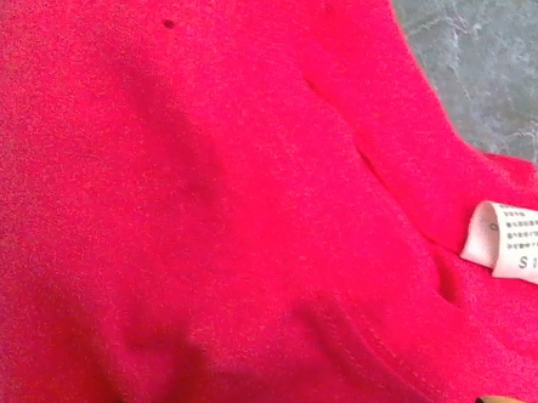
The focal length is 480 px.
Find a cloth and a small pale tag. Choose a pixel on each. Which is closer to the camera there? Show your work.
Cloth: at (228, 197), depth ≈ 10.0 cm
Small pale tag: at (528, 245), depth ≈ 12.7 cm
Comparison: 10.0 < 12.7
Closer: cloth
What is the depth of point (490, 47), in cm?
17.6
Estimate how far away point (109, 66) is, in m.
0.09
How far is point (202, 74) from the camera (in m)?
0.10
